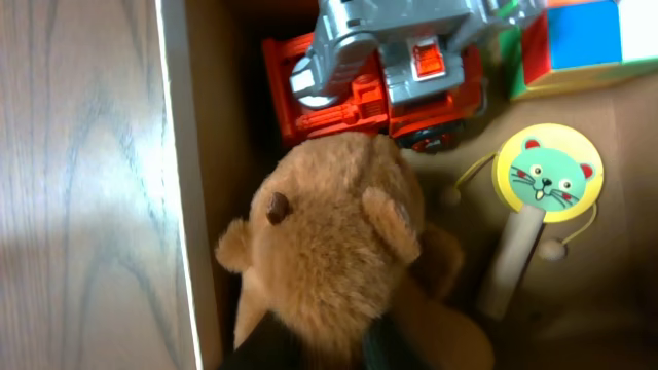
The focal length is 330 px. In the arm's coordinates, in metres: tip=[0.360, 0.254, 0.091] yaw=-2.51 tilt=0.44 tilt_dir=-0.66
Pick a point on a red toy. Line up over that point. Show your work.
Red toy: pixel (424, 124)
Spot straight below the gripper: (325, 306)
Gap right in the image ~ 0.034 m
Gap up in the image ~ 0.058 m
Image right, in the arm's axes = (cos(yaw), sin(yaw)) = (cos(-2.51), sin(-2.51)) = (-0.807, -0.590)
Image up, in the arm's axes = (-sin(yaw), cos(yaw)) = (0.590, -0.807)
Move = gap right * image right + gap up * image up = 0.034 * (-0.807, -0.590) + 0.058 * (0.590, -0.807) = (0.007, -0.067) m
New position = tip + move = (0.360, 0.254) + (0.007, -0.067) = (0.367, 0.187) m
Length of the move = sqrt(0.007**2 + (-0.067)**2) = 0.067 m
Lined up before moving (within 0.02 m)? 0.067 >= 0.02, so no
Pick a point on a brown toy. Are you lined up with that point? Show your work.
Brown toy: pixel (327, 245)
Spot straight below the gripper: (325, 306)
Gap right in the image ~ 0.003 m
Gap up in the image ~ 0.020 m
Image right, in the arm's axes = (cos(yaw), sin(yaw)) = (cos(-2.51), sin(-2.51)) = (-0.807, -0.590)
Image up, in the arm's axes = (-sin(yaw), cos(yaw)) = (0.590, -0.807)
Move = gap right * image right + gap up * image up = 0.003 * (-0.807, -0.590) + 0.020 * (0.590, -0.807) = (0.009, -0.018) m
New position = tip + move = (0.360, 0.254) + (0.009, -0.018) = (0.369, 0.236) m
Length of the move = sqrt(0.009**2 + (-0.018)**2) = 0.02012 m
Lined up (within 0.02 m)? 0.02012 >= 0.02, so no
